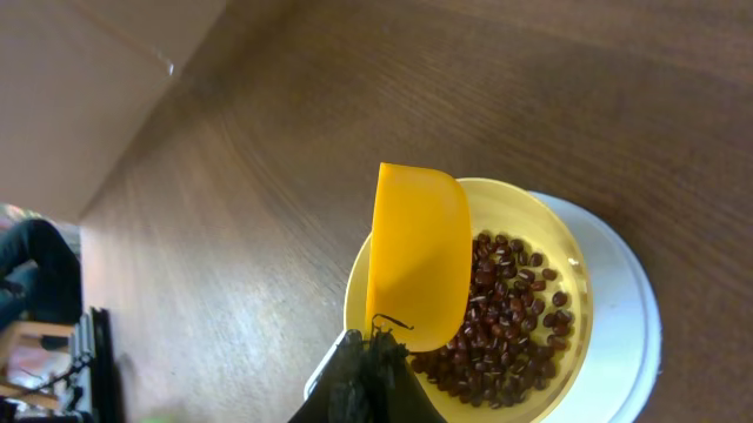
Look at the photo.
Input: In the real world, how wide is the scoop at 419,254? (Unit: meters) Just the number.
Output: 0.033
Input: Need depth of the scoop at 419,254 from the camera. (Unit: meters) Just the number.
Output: 0.118
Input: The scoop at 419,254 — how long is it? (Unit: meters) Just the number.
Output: 0.060
